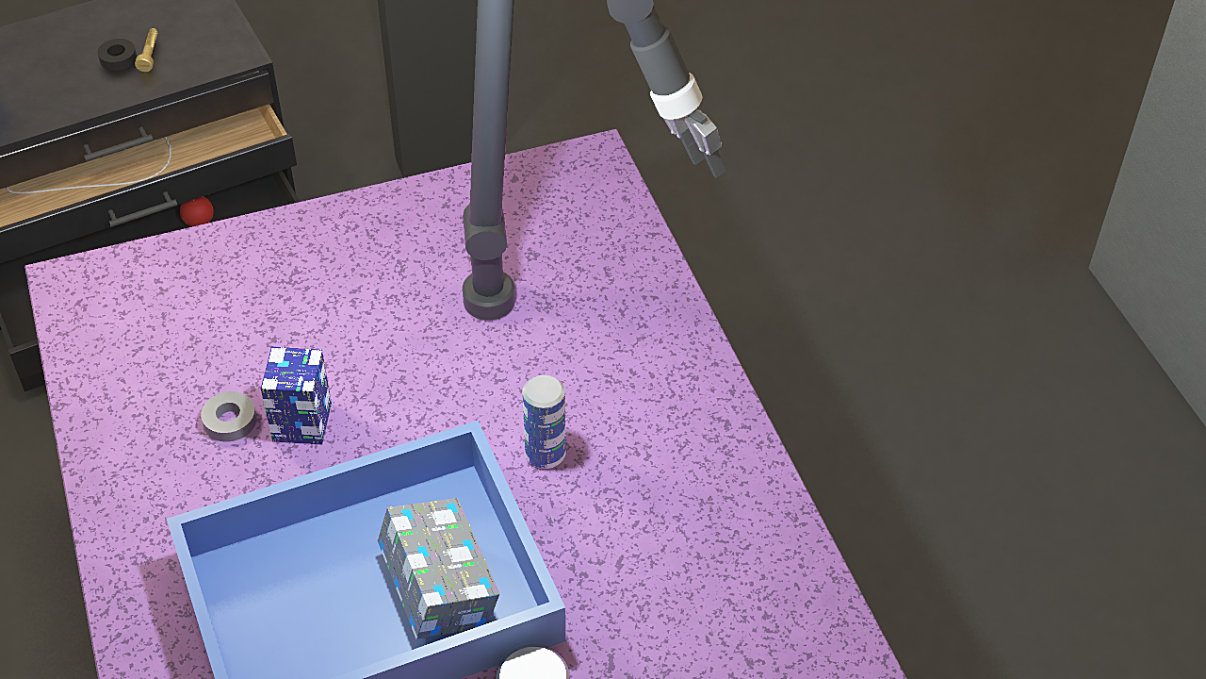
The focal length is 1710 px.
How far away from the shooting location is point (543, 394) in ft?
6.964

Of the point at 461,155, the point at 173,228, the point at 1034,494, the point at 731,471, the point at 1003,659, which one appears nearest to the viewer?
the point at 731,471

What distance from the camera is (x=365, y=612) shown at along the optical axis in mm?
2066

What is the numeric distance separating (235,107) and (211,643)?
137.0cm

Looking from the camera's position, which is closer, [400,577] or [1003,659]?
[400,577]

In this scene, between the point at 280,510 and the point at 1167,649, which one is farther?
the point at 1167,649

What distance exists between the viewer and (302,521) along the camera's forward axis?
215.3 centimetres

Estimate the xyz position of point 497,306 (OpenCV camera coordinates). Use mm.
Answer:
(-145, -45, 2362)

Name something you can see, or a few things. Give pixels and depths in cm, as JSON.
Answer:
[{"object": "can", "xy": [545, 421], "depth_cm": 213.4}]

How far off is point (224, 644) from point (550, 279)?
2.325ft

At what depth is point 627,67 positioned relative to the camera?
3696 mm

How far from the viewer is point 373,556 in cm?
211.9

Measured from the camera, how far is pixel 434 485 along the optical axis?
2.192m

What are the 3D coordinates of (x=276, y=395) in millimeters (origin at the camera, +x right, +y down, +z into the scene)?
(-414, 71, 2165)

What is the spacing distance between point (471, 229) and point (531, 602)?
50.9cm

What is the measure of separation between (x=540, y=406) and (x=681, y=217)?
4.405ft

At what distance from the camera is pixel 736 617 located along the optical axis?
2069 millimetres

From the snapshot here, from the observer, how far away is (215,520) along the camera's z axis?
2083 millimetres
